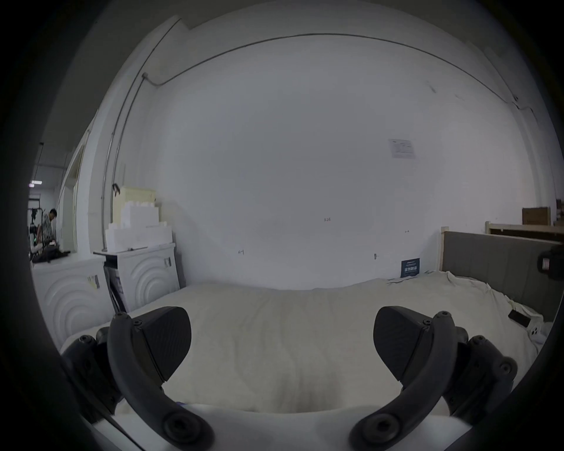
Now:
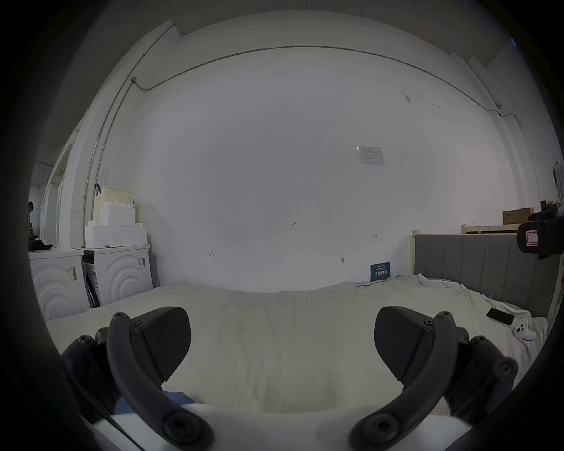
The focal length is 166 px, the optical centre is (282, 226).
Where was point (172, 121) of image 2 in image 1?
[190, 116]
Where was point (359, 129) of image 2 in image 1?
[388, 121]
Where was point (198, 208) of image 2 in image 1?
[226, 205]
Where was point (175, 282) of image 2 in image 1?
[203, 281]
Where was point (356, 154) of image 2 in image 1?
[387, 147]
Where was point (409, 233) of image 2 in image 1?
[439, 229]
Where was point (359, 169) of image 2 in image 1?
[390, 163]
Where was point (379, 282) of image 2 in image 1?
[409, 279]
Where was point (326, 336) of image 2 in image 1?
[370, 337]
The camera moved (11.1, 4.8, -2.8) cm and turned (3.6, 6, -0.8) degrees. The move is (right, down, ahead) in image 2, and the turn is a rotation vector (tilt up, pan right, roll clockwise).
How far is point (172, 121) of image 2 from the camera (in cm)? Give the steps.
In image 1: (190, 116)
Lens distortion: too large to triangulate
Depth ≈ 128.7 cm
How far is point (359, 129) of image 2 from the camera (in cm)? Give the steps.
In image 1: (388, 121)
Lens distortion: too large to triangulate
Depth ≈ 115.3 cm
